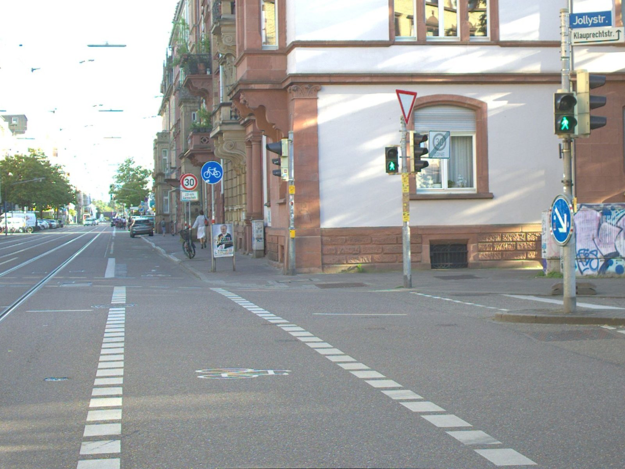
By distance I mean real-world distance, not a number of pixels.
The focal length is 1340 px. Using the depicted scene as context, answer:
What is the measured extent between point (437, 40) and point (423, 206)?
13.6ft

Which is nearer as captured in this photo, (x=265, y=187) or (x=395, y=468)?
(x=395, y=468)

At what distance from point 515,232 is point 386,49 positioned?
18.3ft

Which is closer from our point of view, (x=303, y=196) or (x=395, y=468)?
(x=395, y=468)

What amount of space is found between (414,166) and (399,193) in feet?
17.5

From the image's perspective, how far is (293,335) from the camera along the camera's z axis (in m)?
16.3

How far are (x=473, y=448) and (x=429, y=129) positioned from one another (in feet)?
83.2

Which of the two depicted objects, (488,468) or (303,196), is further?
(303,196)

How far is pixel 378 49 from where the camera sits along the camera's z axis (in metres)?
33.1

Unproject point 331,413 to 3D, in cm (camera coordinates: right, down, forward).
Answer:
(14, 133, 1001)

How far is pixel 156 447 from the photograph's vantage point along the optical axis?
28.0 feet

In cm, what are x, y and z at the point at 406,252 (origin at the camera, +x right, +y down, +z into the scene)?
(232, 45, 3322)

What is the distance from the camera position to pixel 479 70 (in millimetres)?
33469

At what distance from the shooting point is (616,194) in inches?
1330

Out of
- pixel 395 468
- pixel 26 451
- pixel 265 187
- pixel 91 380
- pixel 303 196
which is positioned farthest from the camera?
pixel 265 187

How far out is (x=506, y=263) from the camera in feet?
110

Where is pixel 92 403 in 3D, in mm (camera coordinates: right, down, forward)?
(-1762, 1343, 10731)

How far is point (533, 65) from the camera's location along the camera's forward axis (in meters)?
33.6

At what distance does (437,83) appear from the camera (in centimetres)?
3327

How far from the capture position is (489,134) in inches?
1325

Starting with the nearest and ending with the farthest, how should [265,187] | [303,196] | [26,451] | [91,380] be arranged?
[26,451] < [91,380] < [303,196] < [265,187]

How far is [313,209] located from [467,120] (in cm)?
455

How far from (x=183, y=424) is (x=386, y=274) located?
73.9ft
